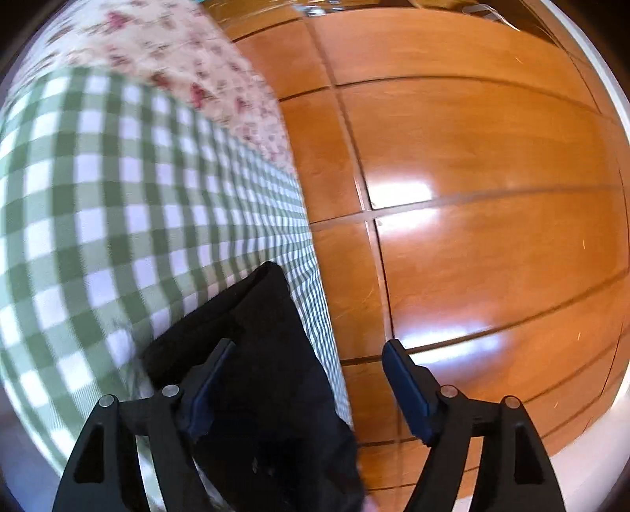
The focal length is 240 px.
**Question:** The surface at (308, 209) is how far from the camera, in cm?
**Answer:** Looks like 59.6 centimetres.

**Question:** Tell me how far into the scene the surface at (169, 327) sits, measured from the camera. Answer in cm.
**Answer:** It's roughly 11.2 centimetres from the lens.

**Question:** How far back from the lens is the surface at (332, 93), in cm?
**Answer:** I'd say 52.8 centimetres.

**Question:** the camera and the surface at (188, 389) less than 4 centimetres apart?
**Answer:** Nope.

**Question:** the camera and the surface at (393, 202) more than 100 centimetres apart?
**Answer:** Nope.

